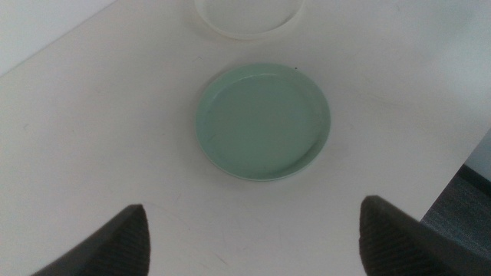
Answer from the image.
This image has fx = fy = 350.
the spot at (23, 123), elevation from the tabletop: 0.0 centimeters
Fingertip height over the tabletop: 31.1 centimeters
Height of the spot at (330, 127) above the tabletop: 1.6 centimeters
